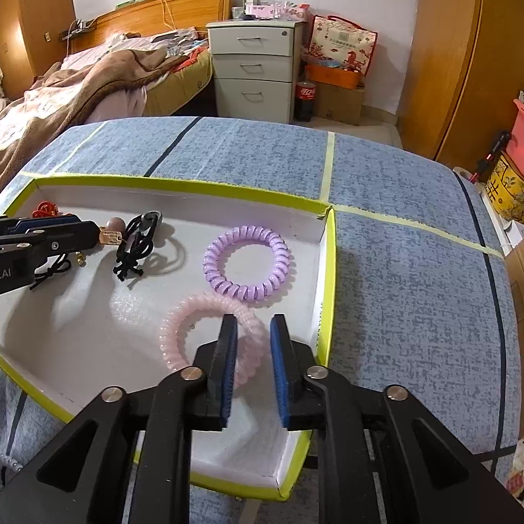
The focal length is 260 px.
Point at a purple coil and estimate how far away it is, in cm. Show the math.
Pixel: (240, 234)
Edge pixels: (204, 260), (289, 265)
Size in the image = √((289 - 204)² + (265 - 260)²) = 85 px
Real size ≈ 5.0 cm
Distance from the camera = focal length · real size / size in the image = 260 · 5.0 / 85 = 15.3 cm
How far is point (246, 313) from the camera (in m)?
0.135
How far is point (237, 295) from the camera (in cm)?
14.1
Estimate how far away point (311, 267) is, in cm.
15.6
